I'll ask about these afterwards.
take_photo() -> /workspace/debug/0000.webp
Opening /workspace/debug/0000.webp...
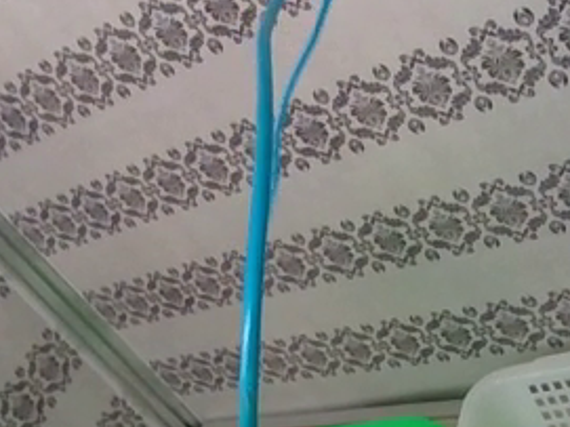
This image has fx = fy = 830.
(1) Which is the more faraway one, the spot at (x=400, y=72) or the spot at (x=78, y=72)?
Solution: The spot at (x=78, y=72).
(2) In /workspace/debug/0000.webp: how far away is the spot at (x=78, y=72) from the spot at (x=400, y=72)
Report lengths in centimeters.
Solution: 31.0 cm.
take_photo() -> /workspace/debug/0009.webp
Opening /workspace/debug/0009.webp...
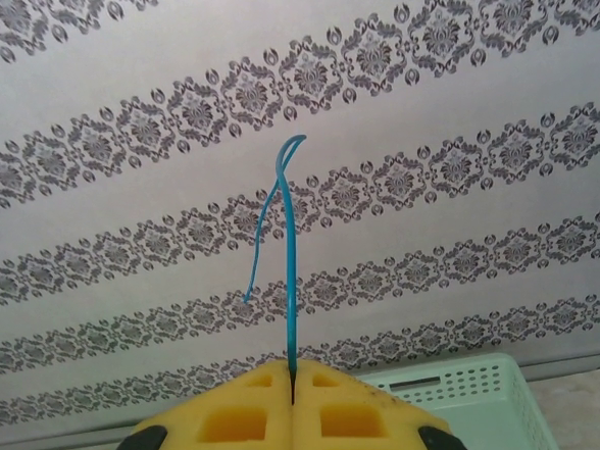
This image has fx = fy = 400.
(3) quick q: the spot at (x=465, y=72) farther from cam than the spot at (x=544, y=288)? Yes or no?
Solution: No.
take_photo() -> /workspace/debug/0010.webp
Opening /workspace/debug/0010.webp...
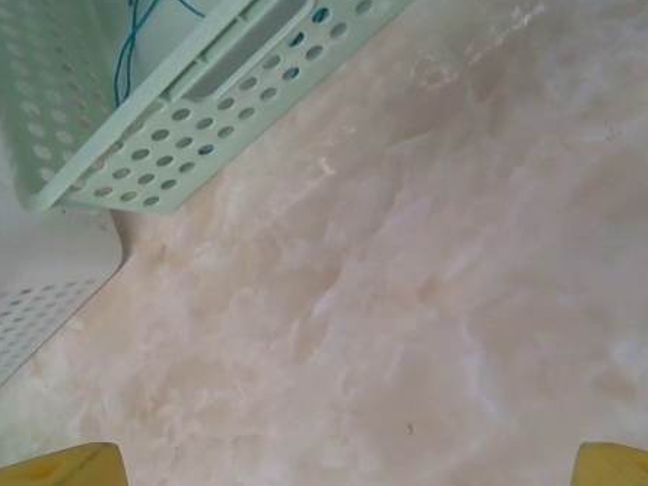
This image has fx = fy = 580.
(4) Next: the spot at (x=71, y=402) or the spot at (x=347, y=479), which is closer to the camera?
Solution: The spot at (x=347, y=479).
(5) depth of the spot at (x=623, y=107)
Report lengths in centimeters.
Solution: 20.9 cm.
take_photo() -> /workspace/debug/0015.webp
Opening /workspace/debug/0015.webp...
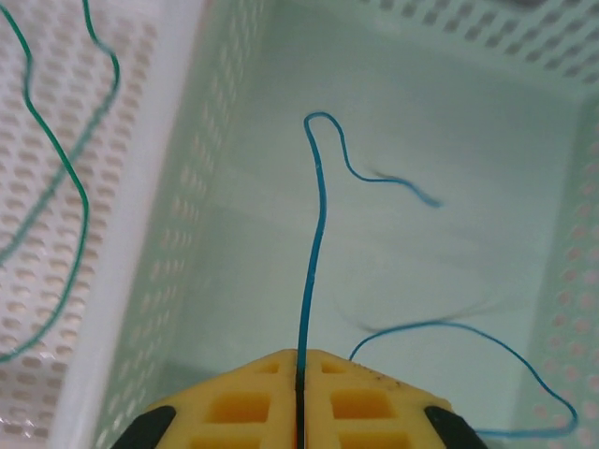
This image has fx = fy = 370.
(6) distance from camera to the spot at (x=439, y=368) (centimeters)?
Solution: 24.3 cm.
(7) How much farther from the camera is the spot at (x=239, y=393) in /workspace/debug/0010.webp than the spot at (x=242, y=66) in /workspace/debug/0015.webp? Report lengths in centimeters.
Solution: 7.2 cm.
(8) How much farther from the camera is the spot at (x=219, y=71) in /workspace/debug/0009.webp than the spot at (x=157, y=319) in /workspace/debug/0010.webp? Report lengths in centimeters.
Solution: 5.0 cm.
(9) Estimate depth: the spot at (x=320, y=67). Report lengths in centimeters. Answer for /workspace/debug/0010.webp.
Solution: 27.6 cm.
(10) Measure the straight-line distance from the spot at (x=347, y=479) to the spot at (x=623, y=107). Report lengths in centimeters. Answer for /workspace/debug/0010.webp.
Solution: 18.9 cm.
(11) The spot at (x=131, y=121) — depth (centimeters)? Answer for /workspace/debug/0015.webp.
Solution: 22.1 cm.
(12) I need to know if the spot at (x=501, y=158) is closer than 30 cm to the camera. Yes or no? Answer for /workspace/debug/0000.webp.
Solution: No.
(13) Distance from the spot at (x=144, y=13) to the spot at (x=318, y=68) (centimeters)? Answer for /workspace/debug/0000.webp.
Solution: 15.8 cm.
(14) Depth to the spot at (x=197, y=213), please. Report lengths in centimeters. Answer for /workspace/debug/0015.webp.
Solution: 21.2 cm.
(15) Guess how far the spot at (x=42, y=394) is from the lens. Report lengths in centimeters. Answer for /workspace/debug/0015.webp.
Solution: 20.7 cm.
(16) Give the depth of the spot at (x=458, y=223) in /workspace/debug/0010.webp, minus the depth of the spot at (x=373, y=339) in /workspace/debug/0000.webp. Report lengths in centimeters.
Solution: -64.9 cm.
